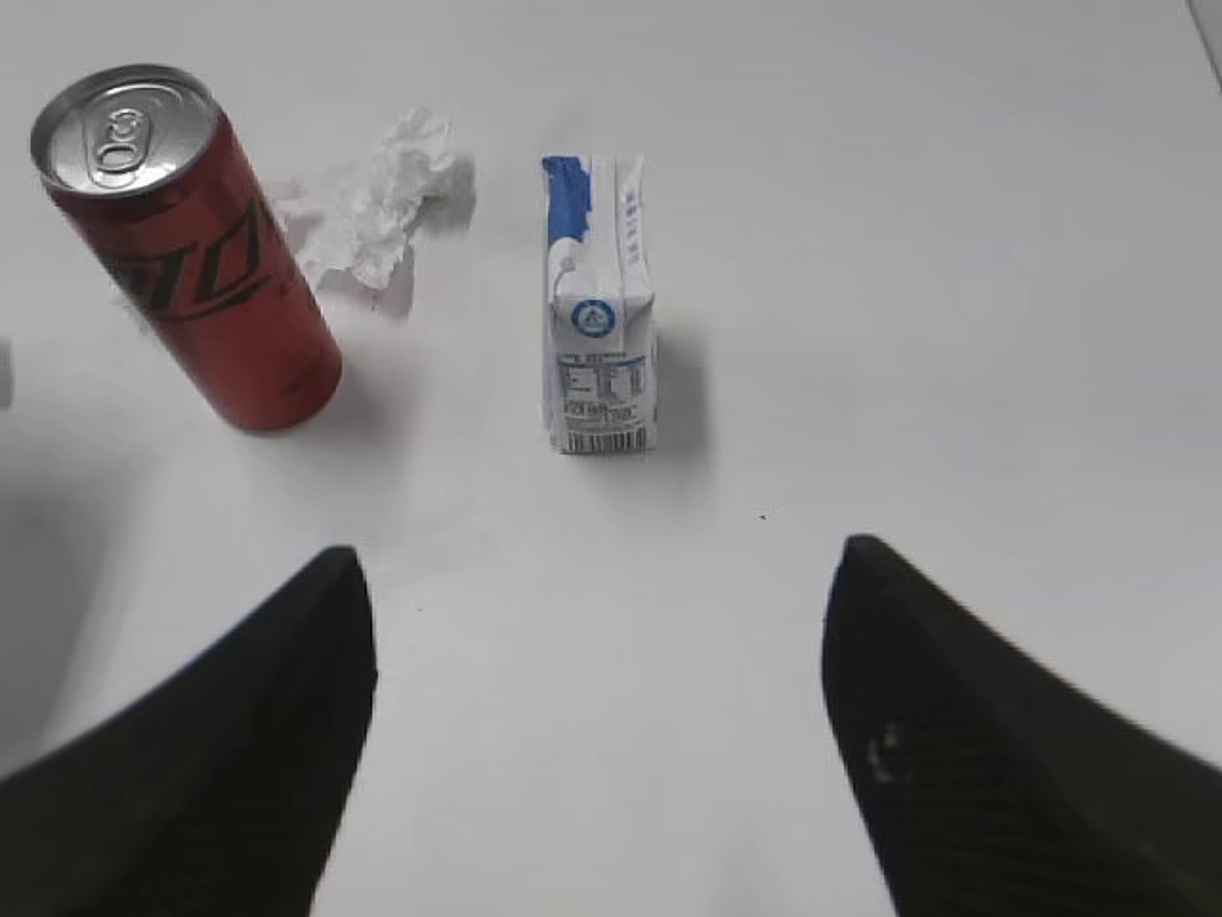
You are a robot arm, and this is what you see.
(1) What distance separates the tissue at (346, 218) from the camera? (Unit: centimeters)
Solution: about 42.5 centimeters
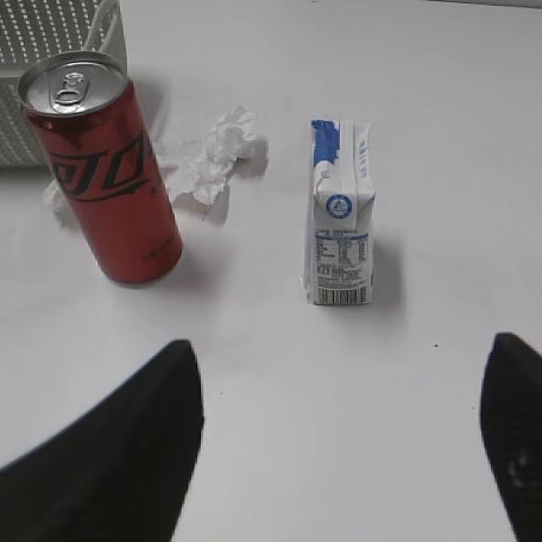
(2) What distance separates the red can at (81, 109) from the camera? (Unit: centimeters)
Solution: about 28.5 centimeters
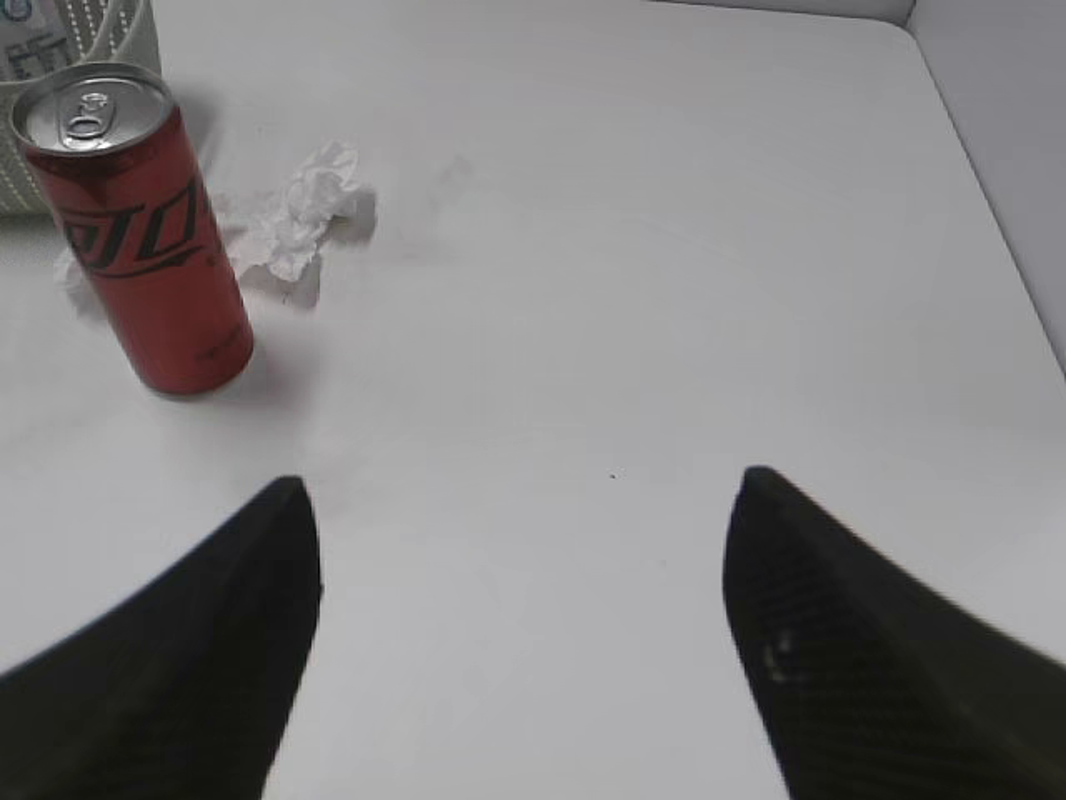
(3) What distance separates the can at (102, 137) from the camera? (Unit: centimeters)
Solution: about 28.2 centimeters
